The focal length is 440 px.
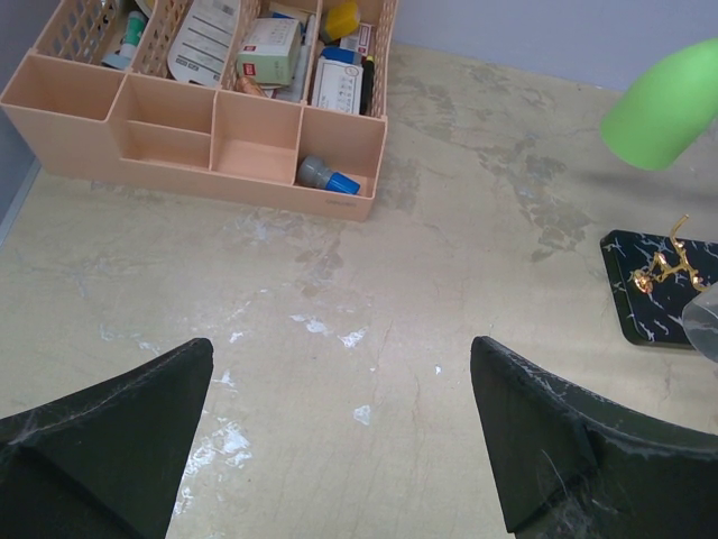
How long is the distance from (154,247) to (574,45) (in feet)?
2.075

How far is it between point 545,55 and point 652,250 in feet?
1.093

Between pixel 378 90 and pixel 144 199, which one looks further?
pixel 378 90

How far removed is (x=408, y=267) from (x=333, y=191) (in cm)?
11.3

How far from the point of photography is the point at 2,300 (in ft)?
1.214

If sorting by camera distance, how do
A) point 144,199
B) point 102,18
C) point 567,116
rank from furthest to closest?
point 567,116
point 102,18
point 144,199

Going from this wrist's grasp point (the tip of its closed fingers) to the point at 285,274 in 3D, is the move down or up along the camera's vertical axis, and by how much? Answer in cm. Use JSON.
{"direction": "up", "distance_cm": 2.4}

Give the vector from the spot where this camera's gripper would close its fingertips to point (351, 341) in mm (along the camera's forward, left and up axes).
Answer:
(267, 4, -40)

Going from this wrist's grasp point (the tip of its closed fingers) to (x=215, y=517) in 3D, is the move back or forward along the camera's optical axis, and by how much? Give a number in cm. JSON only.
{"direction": "forward", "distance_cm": 18.3}

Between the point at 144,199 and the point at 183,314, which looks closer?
the point at 183,314

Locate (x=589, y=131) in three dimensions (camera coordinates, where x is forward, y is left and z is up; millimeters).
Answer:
(626, -326, 205)

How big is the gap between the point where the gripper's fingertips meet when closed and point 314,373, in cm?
25.8

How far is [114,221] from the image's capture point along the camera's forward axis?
1.383 ft

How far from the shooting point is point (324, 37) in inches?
22.77

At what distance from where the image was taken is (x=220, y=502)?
33.6cm

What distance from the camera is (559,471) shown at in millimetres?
84

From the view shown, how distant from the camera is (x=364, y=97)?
520 mm

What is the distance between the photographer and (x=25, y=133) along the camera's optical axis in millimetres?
381

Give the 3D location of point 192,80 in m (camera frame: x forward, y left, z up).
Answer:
(0.493, 0.196, 0.220)

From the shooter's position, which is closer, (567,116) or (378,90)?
(378,90)

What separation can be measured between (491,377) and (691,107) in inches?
15.36

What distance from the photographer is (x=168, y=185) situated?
0.438 m

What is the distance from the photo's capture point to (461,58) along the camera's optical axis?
25.30 inches

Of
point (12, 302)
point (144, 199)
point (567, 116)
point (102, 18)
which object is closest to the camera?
point (12, 302)

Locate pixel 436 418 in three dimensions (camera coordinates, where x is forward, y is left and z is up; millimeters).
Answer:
(398, -66, -132)

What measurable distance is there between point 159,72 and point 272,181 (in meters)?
0.193

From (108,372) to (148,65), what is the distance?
305mm
